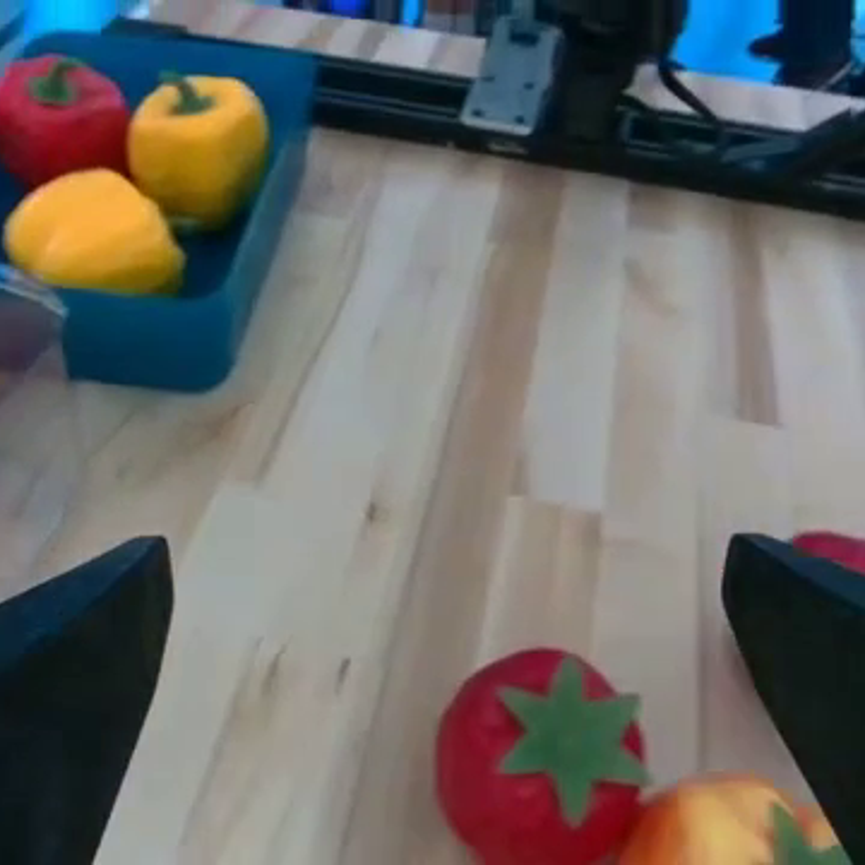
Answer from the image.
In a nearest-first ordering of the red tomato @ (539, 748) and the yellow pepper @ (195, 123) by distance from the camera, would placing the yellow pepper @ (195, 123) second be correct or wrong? Correct
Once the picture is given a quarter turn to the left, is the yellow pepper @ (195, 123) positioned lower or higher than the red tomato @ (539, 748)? Lower
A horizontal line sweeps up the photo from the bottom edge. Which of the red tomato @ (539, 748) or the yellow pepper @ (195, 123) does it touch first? The red tomato
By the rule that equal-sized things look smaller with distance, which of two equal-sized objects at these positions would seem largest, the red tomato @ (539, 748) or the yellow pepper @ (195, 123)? The red tomato
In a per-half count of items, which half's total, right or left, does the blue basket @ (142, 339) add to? Left
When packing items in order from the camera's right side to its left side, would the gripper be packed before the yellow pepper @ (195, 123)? Yes
